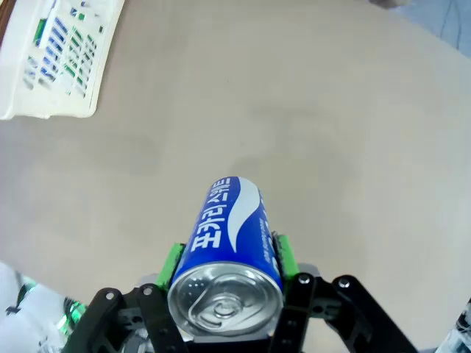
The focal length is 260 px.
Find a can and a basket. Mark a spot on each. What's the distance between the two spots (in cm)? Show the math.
Can: at (224, 293), depth ≈ 10.9 cm
Basket: at (54, 49), depth ≈ 21.7 cm
Difference in the image plane ≈ 27.5 cm
Depth difference = 21.7 - 10.9 = 10.8 cm
Total distance = sqrt(difference in the image plane^2 + depth difference^2) = sqrt(27.5^2 + 10.8^2) = 29.5 cm
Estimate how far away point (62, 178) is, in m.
0.363
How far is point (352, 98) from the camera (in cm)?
31.6
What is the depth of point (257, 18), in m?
0.304
